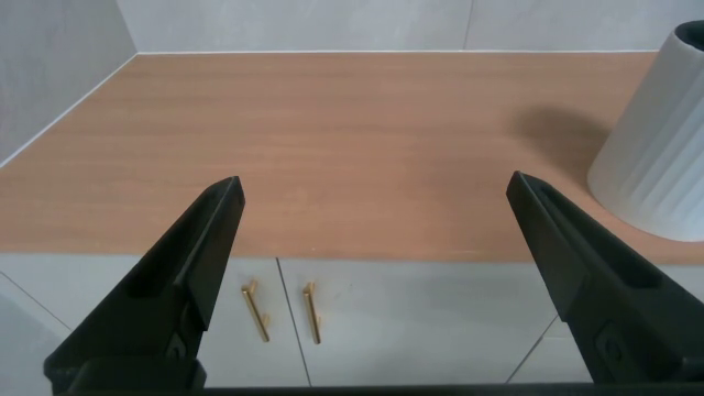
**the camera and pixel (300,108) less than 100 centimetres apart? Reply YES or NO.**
YES.

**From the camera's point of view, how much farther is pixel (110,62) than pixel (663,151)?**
Around 40.0 centimetres, I think.

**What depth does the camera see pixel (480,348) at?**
Somewhere near 66.2 centimetres.

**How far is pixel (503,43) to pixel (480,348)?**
They're about 68.5 centimetres apart.

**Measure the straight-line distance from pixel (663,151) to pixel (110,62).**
Looks like 99.5 centimetres.

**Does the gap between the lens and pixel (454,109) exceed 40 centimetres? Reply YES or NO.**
YES.

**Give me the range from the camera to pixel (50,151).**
I'd estimate 58.1 centimetres.

